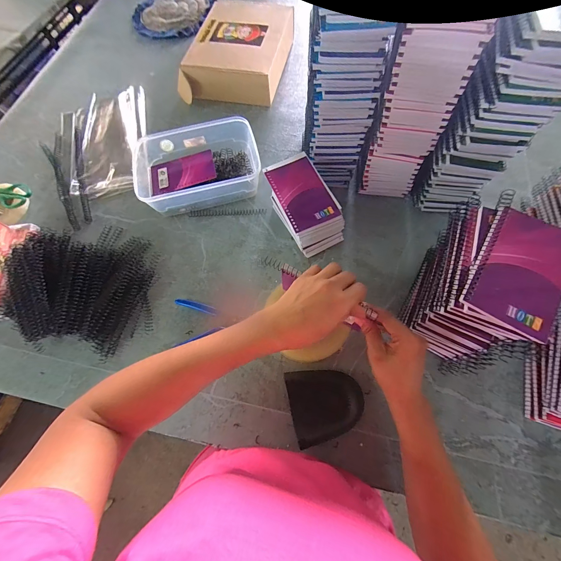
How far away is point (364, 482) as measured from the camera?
362 millimetres

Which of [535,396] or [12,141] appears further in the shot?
[12,141]

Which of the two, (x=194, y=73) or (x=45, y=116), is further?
(x=45, y=116)

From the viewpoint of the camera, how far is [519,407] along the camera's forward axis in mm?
384

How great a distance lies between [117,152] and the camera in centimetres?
61.8

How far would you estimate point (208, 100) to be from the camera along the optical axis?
643mm

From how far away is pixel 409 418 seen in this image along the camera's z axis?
289 mm

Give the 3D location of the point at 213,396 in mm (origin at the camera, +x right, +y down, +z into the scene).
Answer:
(-104, 181, 416)

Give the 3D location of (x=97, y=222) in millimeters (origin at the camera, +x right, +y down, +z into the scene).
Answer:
(-371, -118, 544)

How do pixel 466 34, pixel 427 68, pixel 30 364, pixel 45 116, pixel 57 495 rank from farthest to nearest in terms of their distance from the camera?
pixel 45 116
pixel 30 364
pixel 427 68
pixel 466 34
pixel 57 495

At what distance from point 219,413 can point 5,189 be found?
644mm

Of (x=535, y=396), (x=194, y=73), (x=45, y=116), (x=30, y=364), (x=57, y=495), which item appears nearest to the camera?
(x=57, y=495)

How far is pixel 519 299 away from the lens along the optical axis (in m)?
0.274

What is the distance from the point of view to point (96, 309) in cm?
45.2

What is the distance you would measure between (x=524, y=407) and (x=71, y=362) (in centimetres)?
71.1

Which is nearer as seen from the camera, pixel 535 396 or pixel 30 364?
pixel 535 396

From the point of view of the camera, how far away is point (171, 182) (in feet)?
1.770

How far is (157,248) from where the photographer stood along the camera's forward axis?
1.710 ft

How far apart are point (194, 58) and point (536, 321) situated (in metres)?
0.791

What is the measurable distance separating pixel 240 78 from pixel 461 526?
82.5 centimetres

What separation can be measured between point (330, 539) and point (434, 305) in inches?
10.53

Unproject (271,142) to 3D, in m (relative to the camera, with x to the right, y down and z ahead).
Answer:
(-0.021, -0.316, 0.604)

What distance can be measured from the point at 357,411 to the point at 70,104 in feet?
3.226
